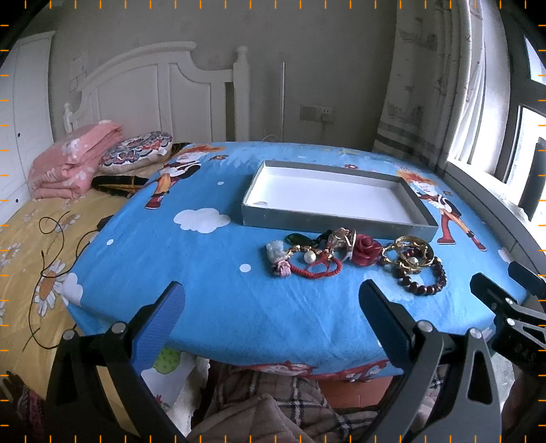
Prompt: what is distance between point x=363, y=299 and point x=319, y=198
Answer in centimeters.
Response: 26.4cm

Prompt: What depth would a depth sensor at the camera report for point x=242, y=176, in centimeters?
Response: 42.0cm

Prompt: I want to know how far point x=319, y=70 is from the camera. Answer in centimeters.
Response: 81.9cm

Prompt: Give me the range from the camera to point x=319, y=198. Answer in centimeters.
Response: 34.7cm

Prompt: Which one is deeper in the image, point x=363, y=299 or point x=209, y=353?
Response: Point x=209, y=353

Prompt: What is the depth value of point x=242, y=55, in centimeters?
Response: 76.7cm

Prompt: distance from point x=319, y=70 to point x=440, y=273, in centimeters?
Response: 103.1cm

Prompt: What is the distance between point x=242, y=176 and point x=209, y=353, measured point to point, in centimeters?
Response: 33.8cm

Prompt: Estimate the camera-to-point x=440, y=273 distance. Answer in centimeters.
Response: 20.7cm

